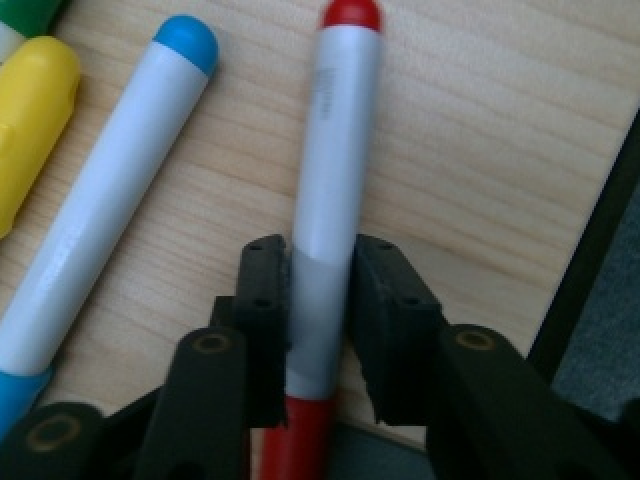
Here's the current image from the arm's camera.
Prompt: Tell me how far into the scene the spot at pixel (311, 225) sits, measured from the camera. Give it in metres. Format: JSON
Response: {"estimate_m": 0.083}

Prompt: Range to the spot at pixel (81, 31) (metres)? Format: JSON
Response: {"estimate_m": 0.102}

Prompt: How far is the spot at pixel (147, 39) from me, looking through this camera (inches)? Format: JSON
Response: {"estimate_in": 4.1}

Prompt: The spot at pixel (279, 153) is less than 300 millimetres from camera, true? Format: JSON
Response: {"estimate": true}

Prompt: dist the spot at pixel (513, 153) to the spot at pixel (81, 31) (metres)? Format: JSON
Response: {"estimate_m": 0.112}

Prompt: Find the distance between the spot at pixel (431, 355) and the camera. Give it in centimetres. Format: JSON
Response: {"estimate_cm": 7.2}

